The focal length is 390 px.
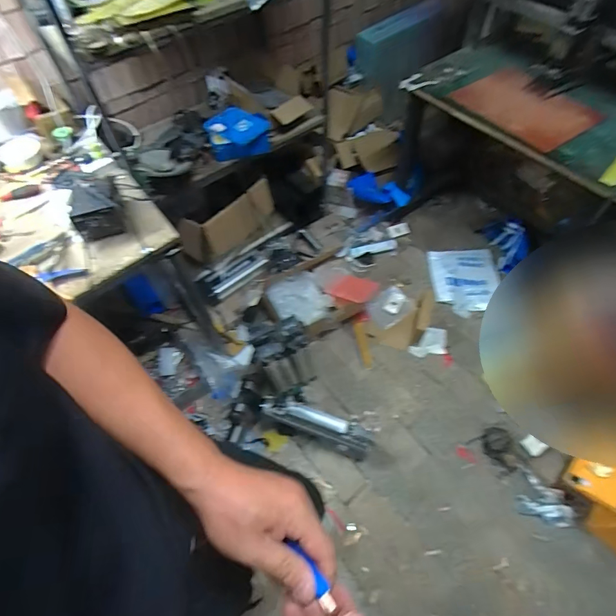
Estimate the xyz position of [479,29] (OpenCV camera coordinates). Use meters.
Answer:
(0.626, -1.019, 1.406)

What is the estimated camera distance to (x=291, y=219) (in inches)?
69.33

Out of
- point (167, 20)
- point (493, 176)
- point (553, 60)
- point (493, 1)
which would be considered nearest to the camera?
point (167, 20)

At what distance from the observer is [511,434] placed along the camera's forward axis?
52.99 inches

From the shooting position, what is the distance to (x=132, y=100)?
1.440 m

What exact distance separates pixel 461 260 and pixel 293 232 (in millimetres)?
767

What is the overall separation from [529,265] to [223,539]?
1674 millimetres

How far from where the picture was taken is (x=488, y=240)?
70.86 inches

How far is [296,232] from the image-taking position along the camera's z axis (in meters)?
1.774

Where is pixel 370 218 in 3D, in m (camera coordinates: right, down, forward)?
(0.298, -0.433, 1.855)

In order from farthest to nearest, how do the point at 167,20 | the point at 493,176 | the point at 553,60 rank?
1. the point at 493,176
2. the point at 553,60
3. the point at 167,20

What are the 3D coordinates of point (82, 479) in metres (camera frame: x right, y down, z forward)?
(-0.165, 0.125, 0.282)

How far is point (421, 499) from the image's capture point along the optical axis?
50.88 inches

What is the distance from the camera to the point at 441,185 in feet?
6.276

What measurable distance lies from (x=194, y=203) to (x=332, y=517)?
117.9 cm

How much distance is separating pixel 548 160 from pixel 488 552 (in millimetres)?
1174

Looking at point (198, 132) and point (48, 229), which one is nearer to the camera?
point (48, 229)

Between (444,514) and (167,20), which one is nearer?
(167,20)

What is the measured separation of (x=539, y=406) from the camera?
1368 millimetres

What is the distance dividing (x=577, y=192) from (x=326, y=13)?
4.458ft

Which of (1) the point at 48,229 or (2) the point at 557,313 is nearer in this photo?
(1) the point at 48,229

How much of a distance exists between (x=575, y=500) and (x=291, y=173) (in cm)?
157.1

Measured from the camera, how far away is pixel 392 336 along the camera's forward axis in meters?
1.585
